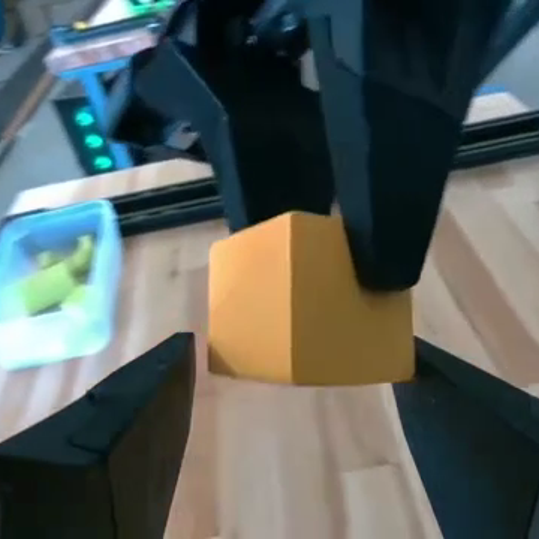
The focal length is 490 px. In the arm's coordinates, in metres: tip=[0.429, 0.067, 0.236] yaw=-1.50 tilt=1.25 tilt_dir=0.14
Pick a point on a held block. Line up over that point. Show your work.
Held block: pixel (307, 300)
Spot straight below the gripper: (301, 358)
Gap right in the picture ~ 0.004 m
Gap up in the picture ~ -0.010 m (as if seen from straight overhead; perspective puts the point's pixel above the landing spot)
Picture right, in the arm's axes = (cos(yaw), sin(yaw)) = (cos(-1.50), sin(-1.50)) = (0.071, -0.997)
Picture up, in the arm's axes = (-sin(yaw), cos(yaw)) = (0.997, 0.071)
Move = gap right * picture right + gap up * picture up = 0.004 * (0.071, -0.997) + (-0.010) * (0.997, 0.071) = (-0.010, -0.005) m
New position = tip + move = (0.429, 0.067) + (-0.010, -0.005) = (0.419, 0.062) m
Length of the move = sqrt((-0.010)**2 + (-0.005)**2) = 0.011 m
Already lined up (within 0.02 m)? 0.011 < 0.02, so yes
